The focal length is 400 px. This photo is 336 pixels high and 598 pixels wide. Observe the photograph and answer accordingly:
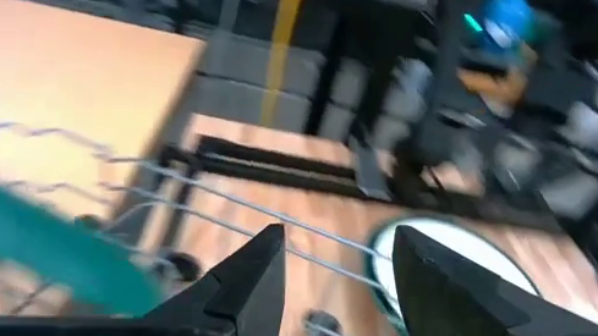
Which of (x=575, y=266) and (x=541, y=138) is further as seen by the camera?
(x=575, y=266)

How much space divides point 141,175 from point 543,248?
734 mm

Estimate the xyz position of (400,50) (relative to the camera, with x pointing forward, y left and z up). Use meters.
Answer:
(0.948, -0.241, 0.278)

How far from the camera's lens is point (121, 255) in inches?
8.93

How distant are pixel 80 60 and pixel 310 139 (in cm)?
52.8

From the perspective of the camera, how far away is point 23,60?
79.6cm

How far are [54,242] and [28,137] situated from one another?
0.463 metres

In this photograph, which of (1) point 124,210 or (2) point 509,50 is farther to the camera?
(2) point 509,50

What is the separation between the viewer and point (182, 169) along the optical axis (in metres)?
0.646

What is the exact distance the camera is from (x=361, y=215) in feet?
2.217

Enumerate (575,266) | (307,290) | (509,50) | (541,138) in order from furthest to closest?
(509,50) > (575,266) > (307,290) > (541,138)

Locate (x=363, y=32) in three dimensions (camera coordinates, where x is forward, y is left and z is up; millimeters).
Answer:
(938, -152, 318)

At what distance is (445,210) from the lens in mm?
736

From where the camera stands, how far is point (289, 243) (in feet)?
1.895

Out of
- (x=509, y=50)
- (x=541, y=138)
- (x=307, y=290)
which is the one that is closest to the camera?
(x=541, y=138)

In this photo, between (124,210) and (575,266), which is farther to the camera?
(575,266)

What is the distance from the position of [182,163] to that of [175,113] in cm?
16.8

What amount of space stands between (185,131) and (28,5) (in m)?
0.665

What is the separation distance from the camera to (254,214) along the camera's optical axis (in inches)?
23.94

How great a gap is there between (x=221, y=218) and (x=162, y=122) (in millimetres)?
264

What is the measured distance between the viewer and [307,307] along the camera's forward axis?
50.1 cm

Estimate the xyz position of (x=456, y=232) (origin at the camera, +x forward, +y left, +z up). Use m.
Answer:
(0.620, -0.247, -0.102)

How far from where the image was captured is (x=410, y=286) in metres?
0.090
